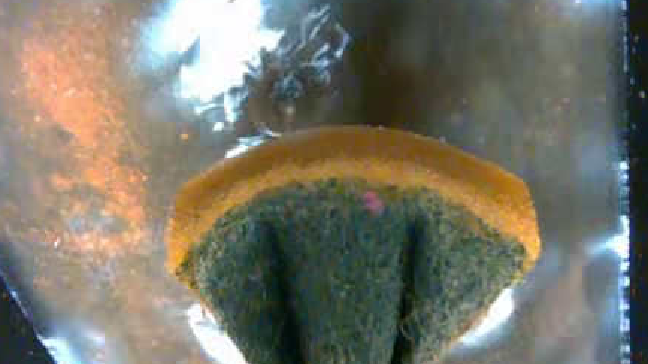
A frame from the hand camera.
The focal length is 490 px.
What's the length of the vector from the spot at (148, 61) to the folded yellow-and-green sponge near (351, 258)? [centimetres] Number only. 8
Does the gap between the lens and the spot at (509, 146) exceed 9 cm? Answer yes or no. Yes
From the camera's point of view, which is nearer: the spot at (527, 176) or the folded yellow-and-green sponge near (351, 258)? folded yellow-and-green sponge near (351, 258)
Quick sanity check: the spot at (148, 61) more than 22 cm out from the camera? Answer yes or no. No
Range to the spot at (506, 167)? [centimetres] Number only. 12
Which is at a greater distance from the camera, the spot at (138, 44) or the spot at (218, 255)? spot at (138, 44)
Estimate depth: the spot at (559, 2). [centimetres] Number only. 11
